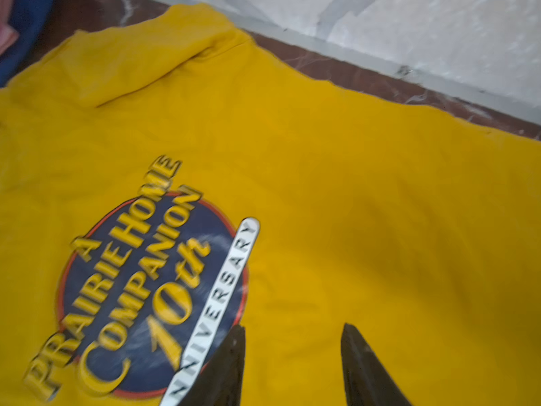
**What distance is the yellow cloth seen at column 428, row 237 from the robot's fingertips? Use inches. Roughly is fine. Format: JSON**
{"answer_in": 7}

